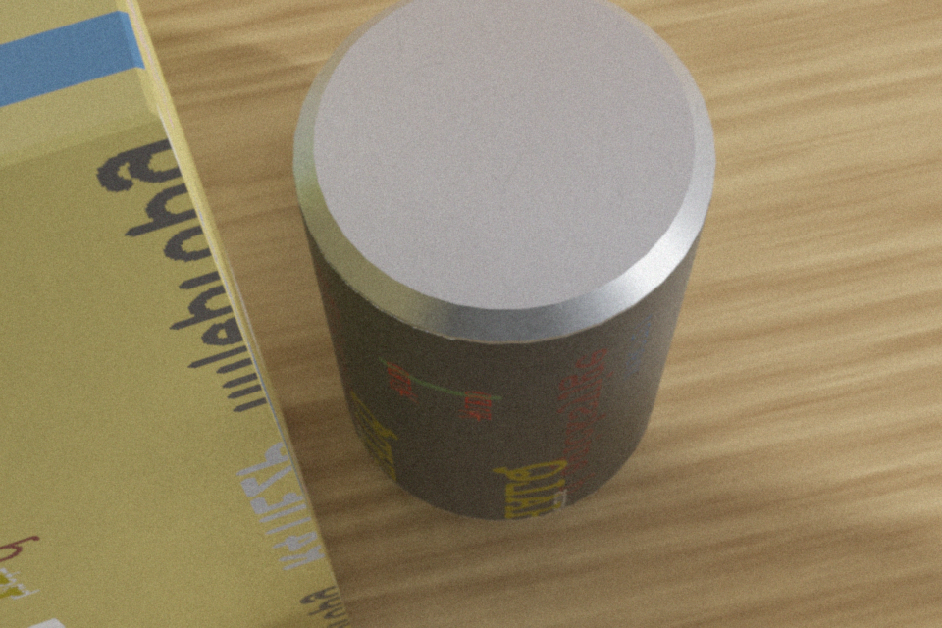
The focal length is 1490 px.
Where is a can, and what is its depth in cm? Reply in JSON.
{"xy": [502, 240], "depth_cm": 24.9}
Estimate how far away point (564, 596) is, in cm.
33.6
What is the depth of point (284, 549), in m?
0.264
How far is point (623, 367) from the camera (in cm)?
27.5
